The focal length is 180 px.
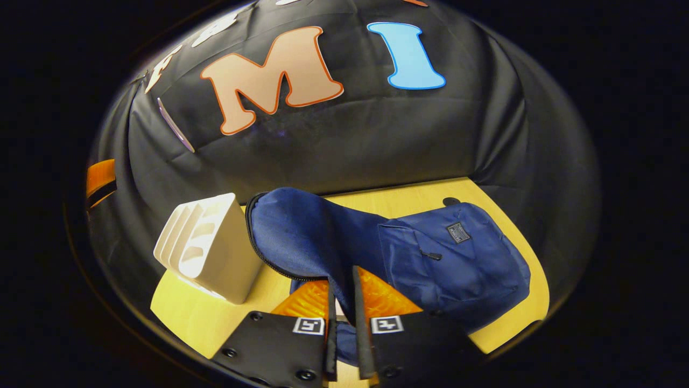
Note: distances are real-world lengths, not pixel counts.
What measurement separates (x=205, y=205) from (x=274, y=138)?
28.3 cm

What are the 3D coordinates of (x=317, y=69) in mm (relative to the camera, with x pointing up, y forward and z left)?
(354, 300, 68)

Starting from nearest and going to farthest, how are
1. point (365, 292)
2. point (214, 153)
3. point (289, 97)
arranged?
point (365, 292)
point (289, 97)
point (214, 153)

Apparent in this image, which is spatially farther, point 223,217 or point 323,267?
point 223,217

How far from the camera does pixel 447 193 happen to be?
0.46 m

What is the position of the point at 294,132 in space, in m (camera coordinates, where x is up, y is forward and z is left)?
(0.197, 0.408, 0.134)

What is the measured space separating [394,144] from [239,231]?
45.4 centimetres

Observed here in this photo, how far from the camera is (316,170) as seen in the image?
490 millimetres

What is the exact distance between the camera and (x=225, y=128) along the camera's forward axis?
37.0 centimetres

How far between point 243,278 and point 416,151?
0.57 m

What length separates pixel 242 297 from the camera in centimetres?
26.2

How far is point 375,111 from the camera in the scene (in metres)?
0.38

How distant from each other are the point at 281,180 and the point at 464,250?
52.2 centimetres

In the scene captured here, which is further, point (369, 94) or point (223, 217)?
point (369, 94)

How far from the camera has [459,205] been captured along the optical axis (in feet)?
1.01

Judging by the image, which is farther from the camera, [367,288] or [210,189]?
[210,189]

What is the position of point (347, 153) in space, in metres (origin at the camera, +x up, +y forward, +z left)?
(0.140, 0.452, -0.007)

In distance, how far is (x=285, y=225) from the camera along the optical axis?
0.13 m

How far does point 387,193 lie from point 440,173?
0.635 feet

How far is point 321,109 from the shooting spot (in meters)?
0.37

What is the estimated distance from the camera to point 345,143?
43.4cm

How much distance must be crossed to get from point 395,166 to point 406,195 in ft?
0.33

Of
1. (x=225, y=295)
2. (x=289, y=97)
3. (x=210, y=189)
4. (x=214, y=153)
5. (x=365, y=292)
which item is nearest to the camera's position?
(x=365, y=292)
